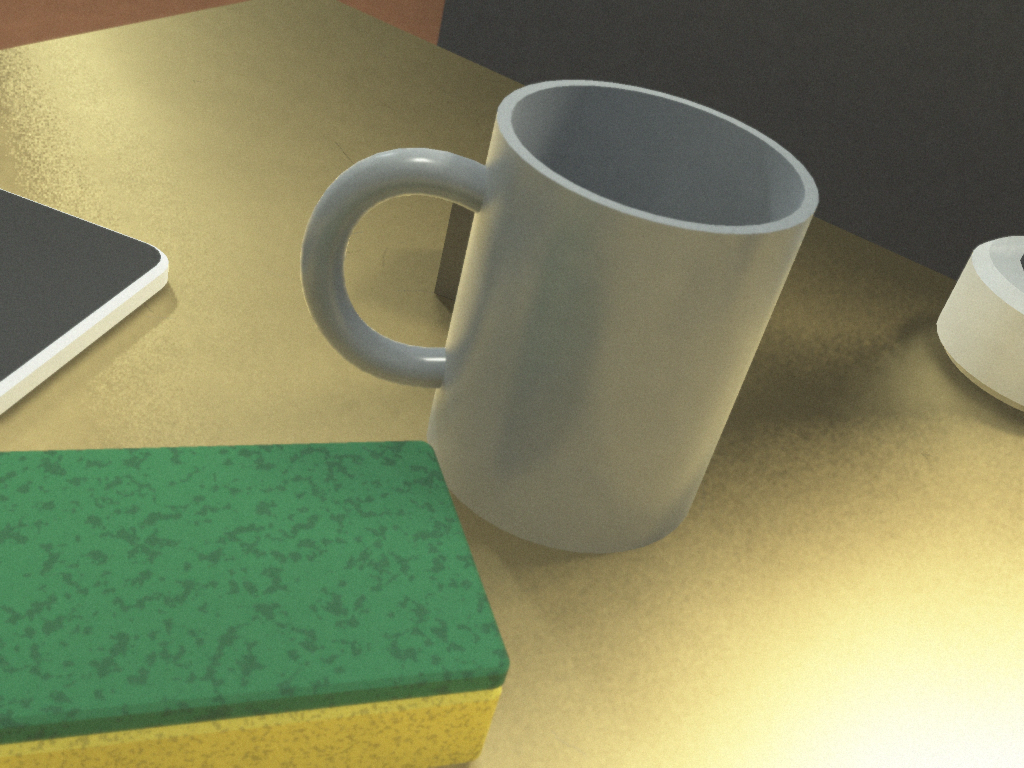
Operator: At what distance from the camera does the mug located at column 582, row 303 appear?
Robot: 0.223 m
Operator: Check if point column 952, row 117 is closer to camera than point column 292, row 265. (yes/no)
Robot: No
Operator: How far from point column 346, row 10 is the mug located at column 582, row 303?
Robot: 0.352 m
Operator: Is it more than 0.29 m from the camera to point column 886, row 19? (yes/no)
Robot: Yes
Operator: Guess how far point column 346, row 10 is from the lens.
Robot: 0.522 m
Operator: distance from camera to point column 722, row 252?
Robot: 0.215 m
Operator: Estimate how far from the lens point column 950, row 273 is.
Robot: 0.566 m
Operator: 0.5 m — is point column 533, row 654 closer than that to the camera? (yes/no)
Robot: Yes
